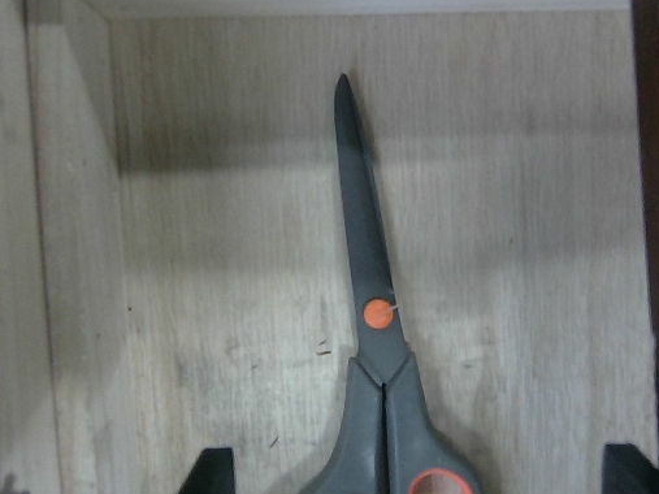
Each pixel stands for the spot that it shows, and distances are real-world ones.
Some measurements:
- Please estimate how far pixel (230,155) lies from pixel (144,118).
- About 30 millimeters.
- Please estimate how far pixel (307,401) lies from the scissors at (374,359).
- About 28 millimeters.
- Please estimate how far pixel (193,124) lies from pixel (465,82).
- About 94 millimeters.
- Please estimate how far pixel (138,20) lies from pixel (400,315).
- About 132 millimeters.
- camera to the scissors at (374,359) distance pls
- About 206 millimeters.
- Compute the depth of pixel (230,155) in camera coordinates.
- About 206 millimeters.
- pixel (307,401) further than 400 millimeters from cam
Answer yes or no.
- No.
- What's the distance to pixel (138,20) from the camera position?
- About 202 millimeters.
